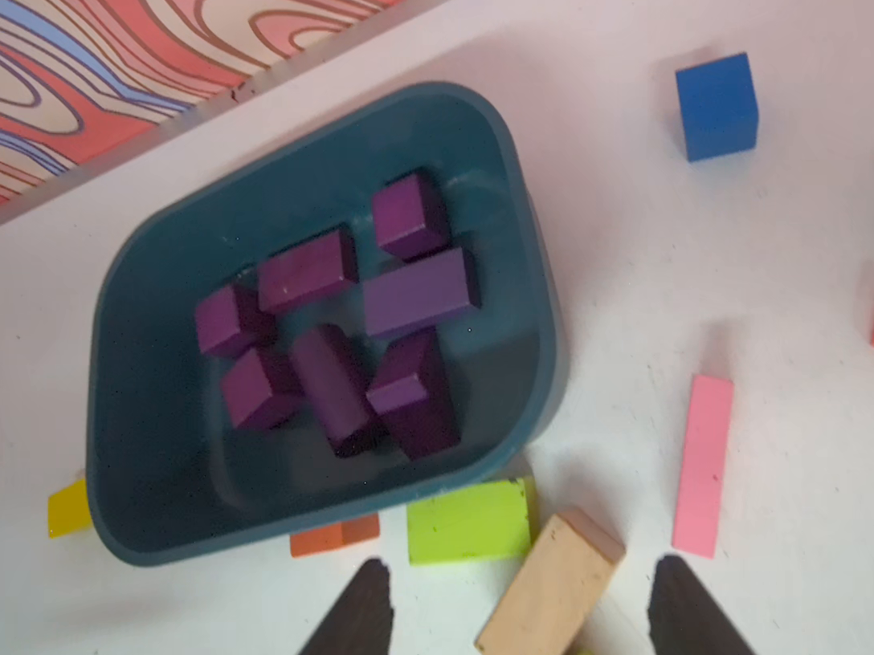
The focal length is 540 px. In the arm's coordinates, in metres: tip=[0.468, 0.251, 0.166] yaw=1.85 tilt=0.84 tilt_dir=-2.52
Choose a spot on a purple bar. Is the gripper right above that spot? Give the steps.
Purple bar: pixel (424, 293)
Where the gripper would land: (648, 519)
Offset right in the image ≈ -0.104 m
Offset up in the image ≈ 0.098 m
Image right, in the arm's axes = (cos(yaw), sin(yaw)) = (cos(1.85), sin(1.85)) = (-0.276, 0.961)
Image up, in the arm's axes = (-sin(yaw), cos(yaw)) = (-0.961, -0.276)
Move = offset right × image right + offset up × image up = -0.104 × (-0.276, 0.961) + 0.098 × (-0.961, -0.276) = (-0.065, -0.127) m
Goal = tip + move = (0.468, 0.251) + (-0.065, -0.127) = (0.403, 0.124) m
Distance to move = √((-0.065)² + (-0.127)²) = 0.143 m
Lined up (within 0.02 m)? 0.143 ≥ 0.02, so no
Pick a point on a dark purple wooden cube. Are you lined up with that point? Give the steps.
Dark purple wooden cube: pixel (408, 390)
Where the gripper would land: (648, 519)
Offset right in the image ≈ -0.104 m
Offset up in the image ≈ 0.052 m
Image right, in the arm's axes = (cos(yaw), sin(yaw)) = (cos(1.85), sin(1.85)) = (-0.276, 0.961)
Image up, in the arm's axes = (-sin(yaw), cos(yaw)) = (-0.961, -0.276)
Move = offset right × image right + offset up × image up = -0.104 × (-0.276, 0.961) + 0.052 × (-0.961, -0.276) = (-0.021, -0.114) m
Goal = tip + move = (0.468, 0.251) + (-0.021, -0.114) = (0.447, 0.137) m
Distance to move = √((-0.021)² + (-0.114)²) = 0.116 m
Lined up (within 0.02 m)? 0.116 ≥ 0.02, so no
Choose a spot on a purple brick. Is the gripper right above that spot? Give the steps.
Purple brick: pixel (408, 206)
Where the gripper would land: (648, 519)
Offset right in the image ≈ -0.105 m
Offset up in the image ≈ 0.136 m
Image right, in the arm's axes = (cos(yaw), sin(yaw)) = (cos(1.85), sin(1.85)) = (-0.276, 0.961)
Image up, in the arm's axes = (-sin(yaw), cos(yaw)) = (-0.961, -0.276)
Move = offset right × image right + offset up × image up = -0.105 × (-0.276, 0.961) + 0.136 × (-0.961, -0.276) = (-0.102, -0.138) m
Goal = tip + move = (0.468, 0.251) + (-0.102, -0.138) = (0.366, 0.113) m
Distance to move = √((-0.102)² + (-0.138)²) = 0.172 m
Lined up (within 0.02 m)? 0.172 ≥ 0.02, so no
